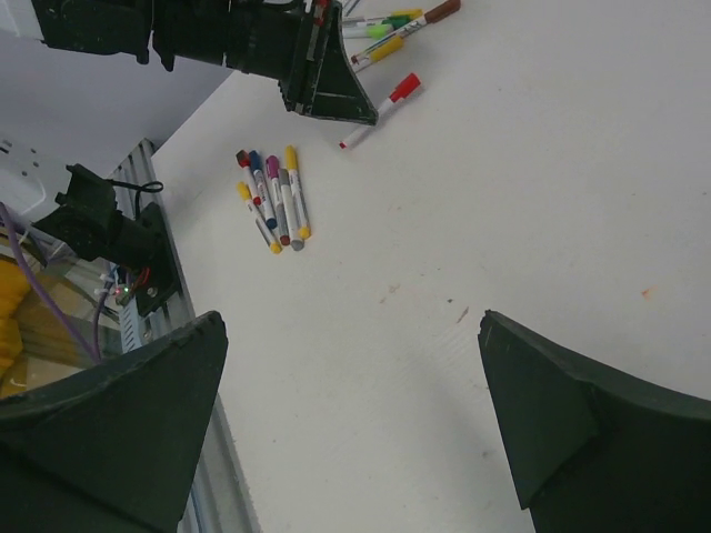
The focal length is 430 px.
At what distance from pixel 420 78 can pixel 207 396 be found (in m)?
0.43

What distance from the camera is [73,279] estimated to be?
776 millimetres

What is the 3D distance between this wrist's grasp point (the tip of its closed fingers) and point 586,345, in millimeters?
196

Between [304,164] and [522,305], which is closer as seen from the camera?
[522,305]

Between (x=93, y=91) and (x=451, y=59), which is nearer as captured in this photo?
(x=451, y=59)

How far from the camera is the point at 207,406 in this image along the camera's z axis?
129 millimetres

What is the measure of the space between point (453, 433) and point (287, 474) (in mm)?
144

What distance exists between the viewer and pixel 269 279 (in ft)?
1.50

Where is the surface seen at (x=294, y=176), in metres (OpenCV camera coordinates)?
(-0.071, -0.107, 0.495)

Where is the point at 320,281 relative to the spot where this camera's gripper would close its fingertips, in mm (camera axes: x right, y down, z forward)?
(-34, -6, 268)

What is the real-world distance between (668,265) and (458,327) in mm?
140

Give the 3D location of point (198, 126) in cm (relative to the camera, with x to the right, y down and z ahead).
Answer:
(-26.0, -23.5, 70.3)

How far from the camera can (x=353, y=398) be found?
1.135 ft

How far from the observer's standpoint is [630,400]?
0.243ft

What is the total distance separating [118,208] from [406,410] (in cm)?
64.0

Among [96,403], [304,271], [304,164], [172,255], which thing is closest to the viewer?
[96,403]

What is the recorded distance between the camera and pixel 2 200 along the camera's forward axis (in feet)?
1.47

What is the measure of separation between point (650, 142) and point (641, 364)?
0.16m

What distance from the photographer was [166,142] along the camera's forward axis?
2.437 feet

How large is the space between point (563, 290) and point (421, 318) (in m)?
0.11

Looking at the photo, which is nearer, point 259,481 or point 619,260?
point 619,260

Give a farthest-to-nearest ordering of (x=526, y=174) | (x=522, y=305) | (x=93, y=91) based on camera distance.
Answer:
(x=93, y=91) → (x=526, y=174) → (x=522, y=305)

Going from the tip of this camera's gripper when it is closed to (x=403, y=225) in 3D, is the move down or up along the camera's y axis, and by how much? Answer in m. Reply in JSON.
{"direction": "up", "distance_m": 0.057}

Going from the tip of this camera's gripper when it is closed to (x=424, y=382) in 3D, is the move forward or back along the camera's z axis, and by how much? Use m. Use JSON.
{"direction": "forward", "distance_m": 0.171}

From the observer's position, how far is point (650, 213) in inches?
11.28

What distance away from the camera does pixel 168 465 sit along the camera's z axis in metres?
0.10

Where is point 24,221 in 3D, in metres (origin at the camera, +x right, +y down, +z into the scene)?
(-0.365, -0.053, 0.469)
